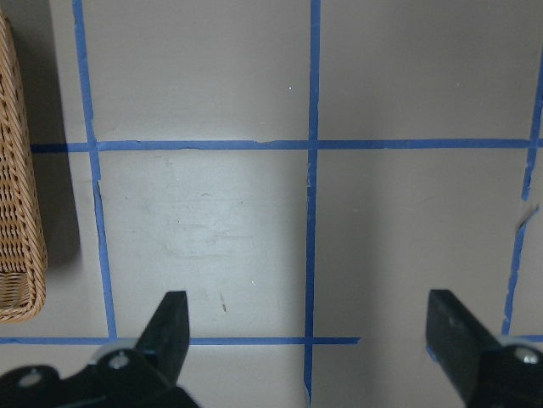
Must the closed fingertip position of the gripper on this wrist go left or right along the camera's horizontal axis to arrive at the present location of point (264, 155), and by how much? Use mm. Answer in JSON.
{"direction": "left", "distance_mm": 27}

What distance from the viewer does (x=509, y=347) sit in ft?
0.346

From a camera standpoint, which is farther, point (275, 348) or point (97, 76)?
point (275, 348)

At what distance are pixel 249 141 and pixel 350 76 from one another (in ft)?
0.416

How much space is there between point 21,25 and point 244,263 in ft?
1.125

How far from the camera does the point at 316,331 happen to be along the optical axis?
48.6cm

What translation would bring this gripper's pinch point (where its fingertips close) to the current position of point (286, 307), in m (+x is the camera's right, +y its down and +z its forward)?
(-0.002, 0.087, 0.319)

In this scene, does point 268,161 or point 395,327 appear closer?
point 268,161

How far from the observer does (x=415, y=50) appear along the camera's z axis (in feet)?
1.342

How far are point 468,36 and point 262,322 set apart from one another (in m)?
0.389

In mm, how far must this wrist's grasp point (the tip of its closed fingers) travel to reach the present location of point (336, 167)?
295

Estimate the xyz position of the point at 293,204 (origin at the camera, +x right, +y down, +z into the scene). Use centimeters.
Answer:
(1.7, 0.2, 44.9)

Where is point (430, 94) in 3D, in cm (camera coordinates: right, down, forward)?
(16.1, -11.4, 41.9)

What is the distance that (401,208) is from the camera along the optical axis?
44.9 centimetres

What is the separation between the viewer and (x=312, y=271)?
0.468m

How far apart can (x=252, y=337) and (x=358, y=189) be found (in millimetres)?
221

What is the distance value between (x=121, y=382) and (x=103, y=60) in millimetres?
402

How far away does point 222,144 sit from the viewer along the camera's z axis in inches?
17.00

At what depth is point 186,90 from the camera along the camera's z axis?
420mm

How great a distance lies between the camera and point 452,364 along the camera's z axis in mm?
122

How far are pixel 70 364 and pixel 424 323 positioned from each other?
44.6 cm

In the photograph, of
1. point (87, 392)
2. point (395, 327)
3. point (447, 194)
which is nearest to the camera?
point (87, 392)

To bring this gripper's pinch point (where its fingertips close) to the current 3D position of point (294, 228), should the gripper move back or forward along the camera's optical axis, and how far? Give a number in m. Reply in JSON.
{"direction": "forward", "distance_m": 0.296}

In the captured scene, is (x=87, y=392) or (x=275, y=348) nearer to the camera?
(x=87, y=392)

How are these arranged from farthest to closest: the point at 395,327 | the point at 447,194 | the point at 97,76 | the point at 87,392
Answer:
the point at 395,327 → the point at 447,194 → the point at 97,76 → the point at 87,392

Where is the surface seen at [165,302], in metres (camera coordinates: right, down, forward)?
(-0.038, 0.033, 0.133)

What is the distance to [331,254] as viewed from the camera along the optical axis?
0.463 metres
